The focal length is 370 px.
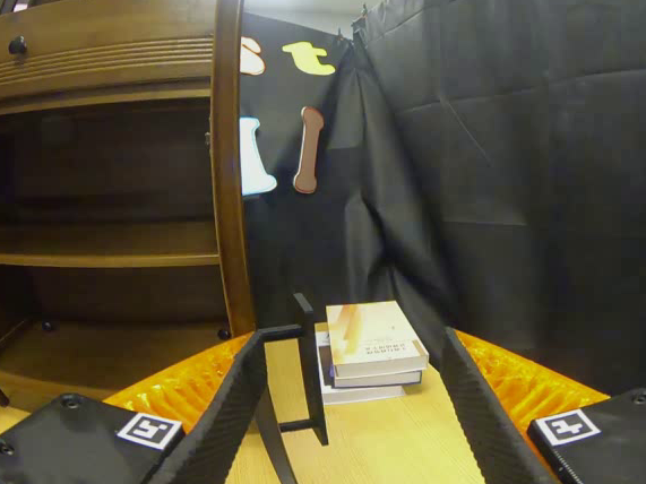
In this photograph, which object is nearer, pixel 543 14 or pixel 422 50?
pixel 543 14

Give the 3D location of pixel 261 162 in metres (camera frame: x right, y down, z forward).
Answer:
(-0.172, -0.247, 0.977)

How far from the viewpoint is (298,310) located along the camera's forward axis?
20.5cm

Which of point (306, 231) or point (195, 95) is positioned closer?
point (195, 95)

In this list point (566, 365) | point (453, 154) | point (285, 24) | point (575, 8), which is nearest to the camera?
point (575, 8)

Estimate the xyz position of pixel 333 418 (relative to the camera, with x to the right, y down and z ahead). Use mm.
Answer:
(11, 379, 609)

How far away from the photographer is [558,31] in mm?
562

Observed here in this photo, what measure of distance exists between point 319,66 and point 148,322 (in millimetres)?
1255

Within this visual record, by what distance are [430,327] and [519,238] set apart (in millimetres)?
570

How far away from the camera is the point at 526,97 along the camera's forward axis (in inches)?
27.58

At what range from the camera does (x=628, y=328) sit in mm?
557

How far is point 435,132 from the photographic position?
1.027 metres

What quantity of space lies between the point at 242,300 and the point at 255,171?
81.6 cm

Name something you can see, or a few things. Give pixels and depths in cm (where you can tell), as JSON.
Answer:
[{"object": "bare shelf", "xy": [78, 244], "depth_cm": 43.5}, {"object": "light wooden floor", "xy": [361, 470]}]

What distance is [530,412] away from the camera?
81 mm

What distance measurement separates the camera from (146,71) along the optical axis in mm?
329

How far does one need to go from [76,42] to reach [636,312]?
42.29 inches

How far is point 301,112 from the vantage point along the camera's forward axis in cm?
115.9
